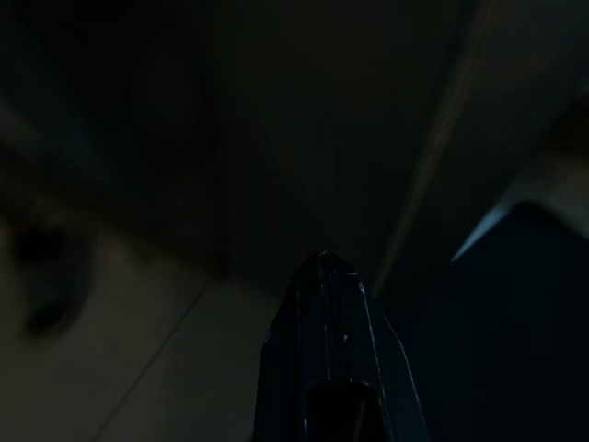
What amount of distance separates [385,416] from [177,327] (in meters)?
0.81

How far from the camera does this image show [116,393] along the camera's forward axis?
72.2cm

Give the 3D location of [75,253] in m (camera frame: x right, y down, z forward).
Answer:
(-0.536, 0.080, 0.889)

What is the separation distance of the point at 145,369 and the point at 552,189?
1.02 meters

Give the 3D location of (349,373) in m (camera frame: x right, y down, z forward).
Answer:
(0.009, 0.027, 0.067)

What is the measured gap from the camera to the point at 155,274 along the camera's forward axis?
2.824ft

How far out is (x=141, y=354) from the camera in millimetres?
763

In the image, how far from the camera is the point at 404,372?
0.224 ft

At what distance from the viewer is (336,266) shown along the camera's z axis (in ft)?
0.30

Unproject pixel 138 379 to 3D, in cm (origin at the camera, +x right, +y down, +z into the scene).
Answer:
(-31.9, 31.6, 73.5)

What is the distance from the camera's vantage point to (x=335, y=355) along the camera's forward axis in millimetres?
69

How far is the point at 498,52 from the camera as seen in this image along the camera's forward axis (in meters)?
0.19

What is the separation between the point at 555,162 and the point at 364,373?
3.646 feet

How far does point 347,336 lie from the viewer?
0.07m

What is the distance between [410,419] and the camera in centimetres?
6.2
